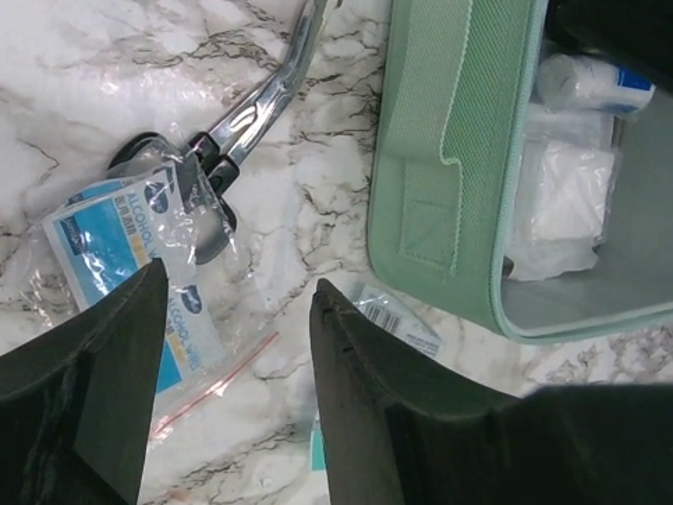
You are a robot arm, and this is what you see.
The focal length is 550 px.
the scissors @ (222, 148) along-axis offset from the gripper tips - 3.9 inches.
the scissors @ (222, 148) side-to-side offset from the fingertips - Left 0.3 inches.
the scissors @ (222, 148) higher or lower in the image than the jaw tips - Higher.
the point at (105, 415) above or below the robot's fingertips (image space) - Below.
